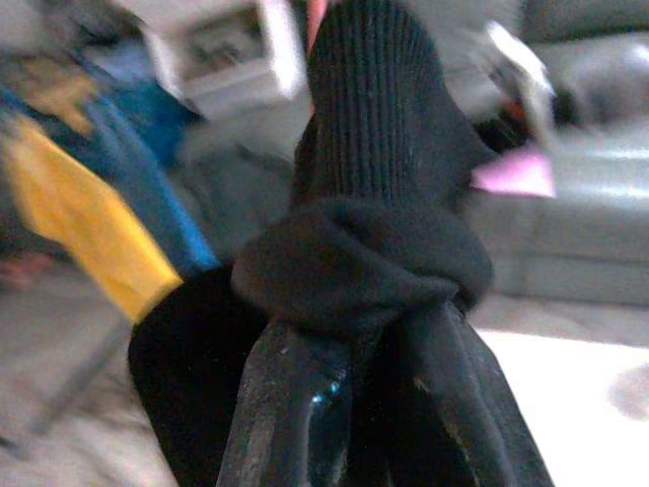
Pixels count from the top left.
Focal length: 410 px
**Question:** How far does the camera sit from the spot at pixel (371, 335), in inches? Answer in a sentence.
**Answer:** From the lens, the spot at pixel (371, 335) is about 2.5 in away.

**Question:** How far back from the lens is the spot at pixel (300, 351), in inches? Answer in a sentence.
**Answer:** Looking through the camera, the spot at pixel (300, 351) is about 2.4 in away.

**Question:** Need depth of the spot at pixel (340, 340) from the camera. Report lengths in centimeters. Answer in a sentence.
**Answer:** Looking through the camera, the spot at pixel (340, 340) is about 6.2 cm away.

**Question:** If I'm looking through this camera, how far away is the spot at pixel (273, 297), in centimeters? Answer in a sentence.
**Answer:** From the viewpoint of this photo, the spot at pixel (273, 297) is 6.9 cm away.

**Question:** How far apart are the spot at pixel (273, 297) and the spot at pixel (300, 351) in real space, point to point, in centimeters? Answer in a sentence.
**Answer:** As the crow flies, the spot at pixel (273, 297) to the spot at pixel (300, 351) is 1.2 cm.

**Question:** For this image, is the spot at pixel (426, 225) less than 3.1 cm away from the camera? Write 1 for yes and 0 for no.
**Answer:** 0

